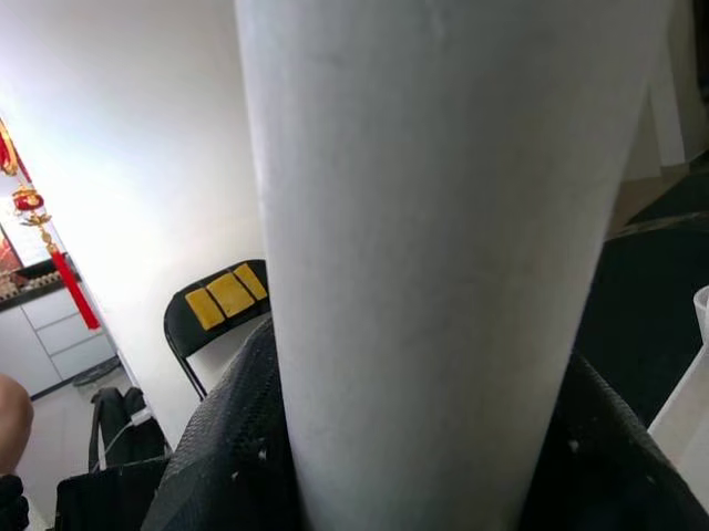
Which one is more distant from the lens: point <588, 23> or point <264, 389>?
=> Point <264, 389>.
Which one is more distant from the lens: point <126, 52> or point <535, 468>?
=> Point <126, 52>.
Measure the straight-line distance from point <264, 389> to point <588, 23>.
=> ~5.7 centimeters.
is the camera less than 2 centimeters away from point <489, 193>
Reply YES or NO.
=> NO.
